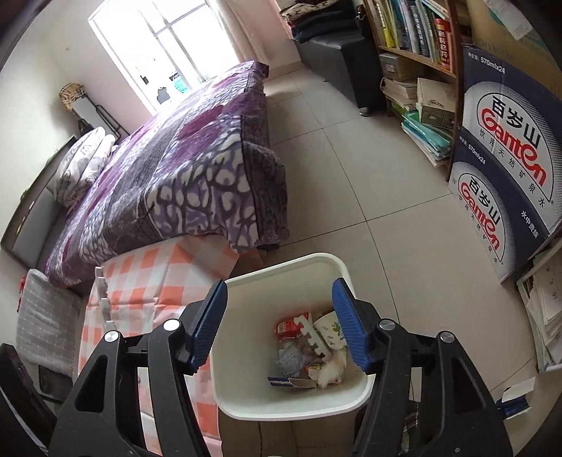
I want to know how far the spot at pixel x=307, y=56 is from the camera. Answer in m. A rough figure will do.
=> 1.31 m.
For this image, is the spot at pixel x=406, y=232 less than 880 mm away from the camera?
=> Yes.
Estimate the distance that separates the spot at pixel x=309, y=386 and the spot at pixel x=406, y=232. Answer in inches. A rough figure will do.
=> 19 in.
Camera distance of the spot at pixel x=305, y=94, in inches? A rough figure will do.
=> 52 in.
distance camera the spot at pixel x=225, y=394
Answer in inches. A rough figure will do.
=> 10 in.
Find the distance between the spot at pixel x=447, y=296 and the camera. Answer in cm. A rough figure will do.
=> 40 cm.
